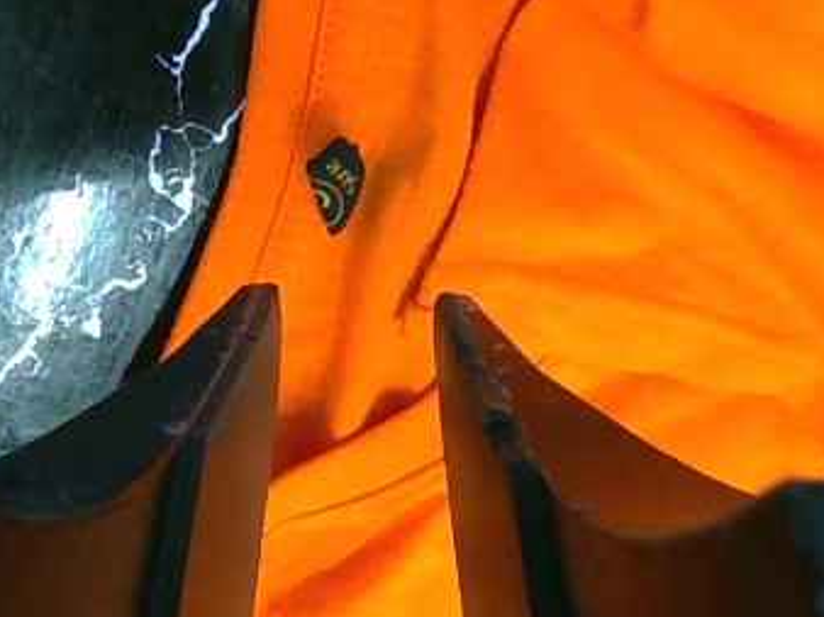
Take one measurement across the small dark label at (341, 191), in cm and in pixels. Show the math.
Real span ≈ 1.4 cm
Edges: (329, 146), (349, 217)
Span in pixels = √((349 - 329)² + (217 - 146)²) = 74 px
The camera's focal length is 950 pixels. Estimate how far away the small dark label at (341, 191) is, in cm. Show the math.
Distance from the camera = focal length · real span / span in pixels = 950 · 1.4 / 74 = 18.0 cm
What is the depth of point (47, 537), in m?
0.05
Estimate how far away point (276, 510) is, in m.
0.20
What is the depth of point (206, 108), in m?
0.17
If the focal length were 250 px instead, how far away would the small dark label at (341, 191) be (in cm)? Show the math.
Distance from the camera = focal length · real span / span in pixels = 250 · 1.4 / 74 = 4.7 cm
